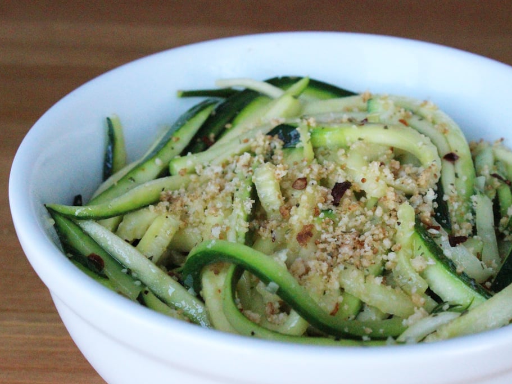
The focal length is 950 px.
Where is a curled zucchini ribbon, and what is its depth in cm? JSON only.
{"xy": [286, 288], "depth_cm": 24.7}
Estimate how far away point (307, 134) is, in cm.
29.9
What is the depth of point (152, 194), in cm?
29.4
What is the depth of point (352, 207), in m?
0.277
